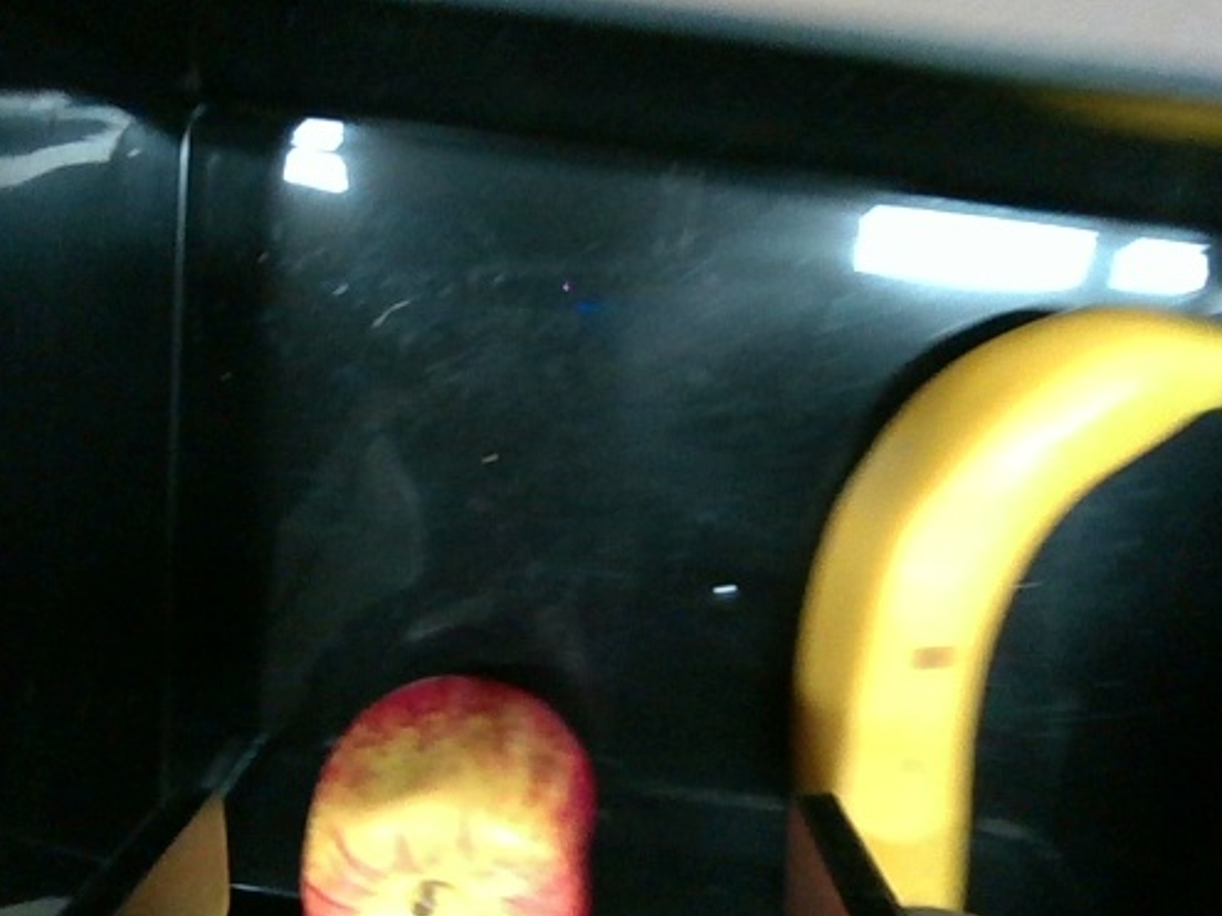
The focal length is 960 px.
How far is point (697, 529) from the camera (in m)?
0.248
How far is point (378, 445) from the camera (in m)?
0.248
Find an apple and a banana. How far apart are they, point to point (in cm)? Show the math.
Apple: at (445, 865), depth: about 20.0 cm
Banana: at (966, 482), depth: about 20.2 cm
Difference across the image: about 13.6 cm
Depth difference = 20.2 - 20.0 = 0.2 cm
Distance = sqrt(difference across the image^2 + depth difference^2) = sqrt(13.6^2 + 0.2^2) = 13.6 cm
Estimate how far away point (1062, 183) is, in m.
0.211
